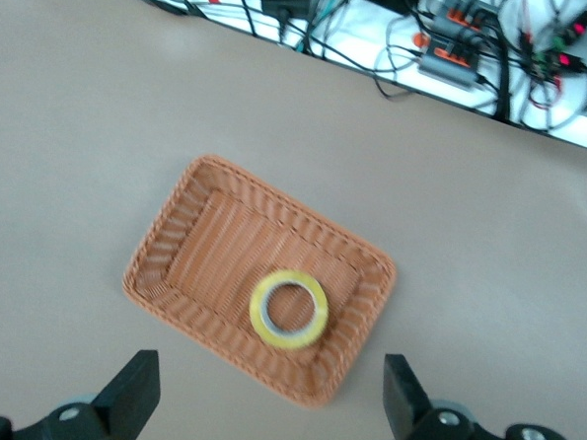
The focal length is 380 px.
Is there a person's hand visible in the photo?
No, there isn't
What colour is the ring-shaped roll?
Yellow
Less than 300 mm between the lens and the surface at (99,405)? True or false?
true
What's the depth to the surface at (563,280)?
That's 592 mm.
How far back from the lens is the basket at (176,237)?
That's 597 mm.
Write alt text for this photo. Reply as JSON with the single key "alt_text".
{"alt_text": "A woven basket holding a roll of tape sits on a plain surface, with dark gripper parts at the bottom and a tangle of cables at the top."}
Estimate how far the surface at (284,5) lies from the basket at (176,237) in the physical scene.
About 423 mm.
